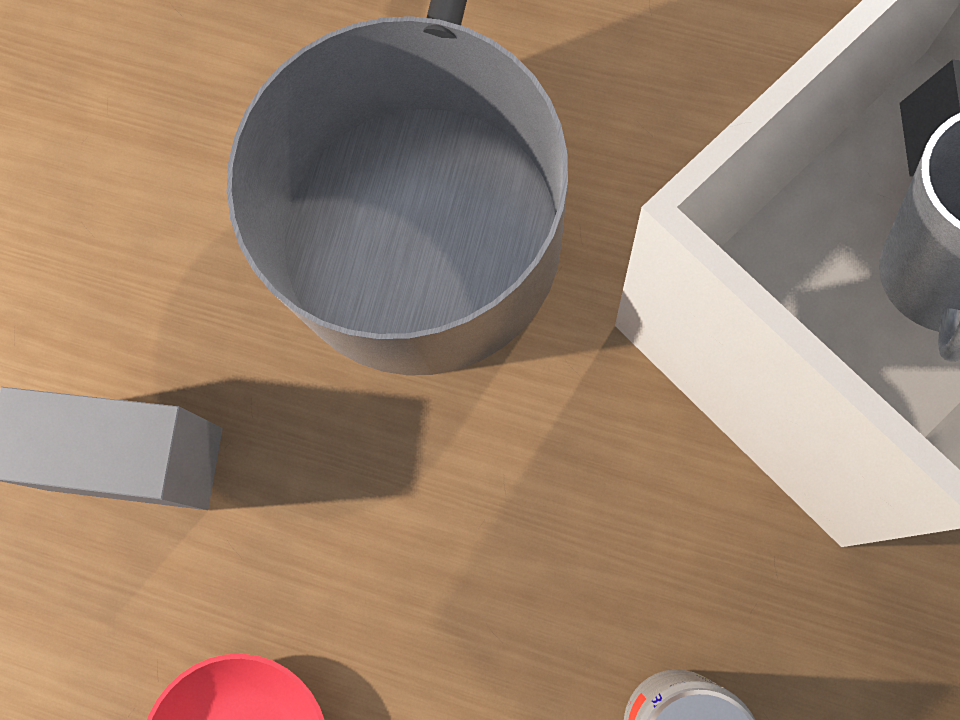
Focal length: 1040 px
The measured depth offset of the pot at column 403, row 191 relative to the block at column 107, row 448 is 0.108 m.
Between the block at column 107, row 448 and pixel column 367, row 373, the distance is 0.173 m.
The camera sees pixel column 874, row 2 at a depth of 0.495 m.
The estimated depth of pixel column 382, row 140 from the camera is 0.731 m.
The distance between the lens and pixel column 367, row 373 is 0.699 m.
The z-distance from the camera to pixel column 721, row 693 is 0.539 m.
